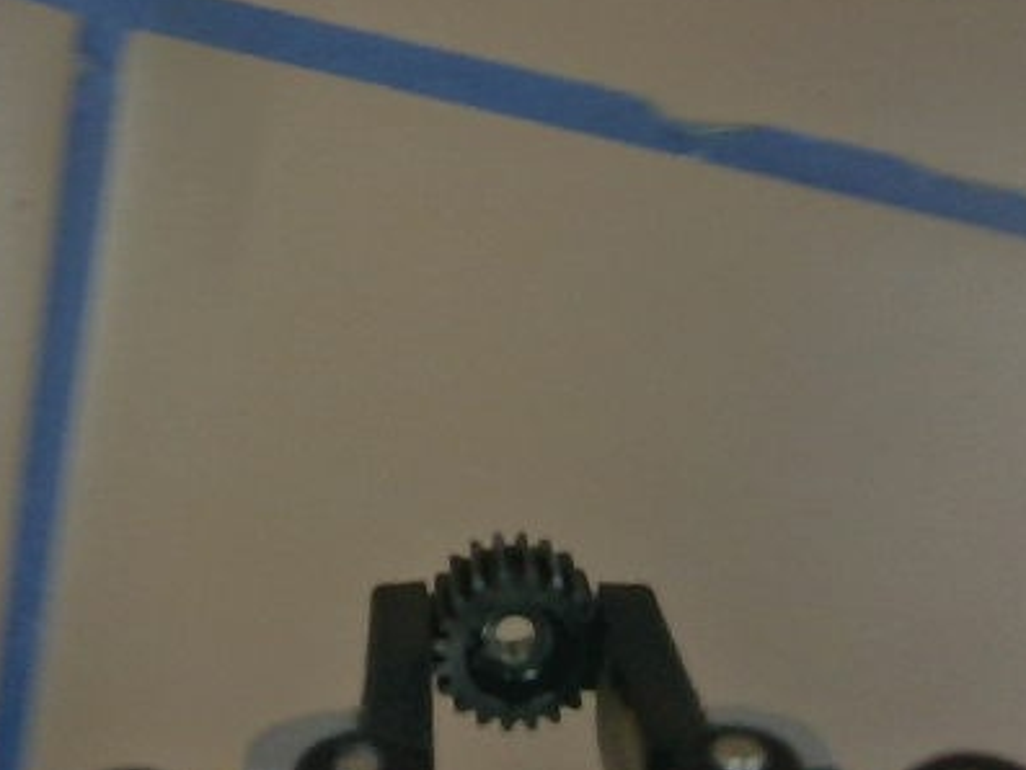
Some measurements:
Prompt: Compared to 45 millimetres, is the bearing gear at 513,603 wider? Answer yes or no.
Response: No

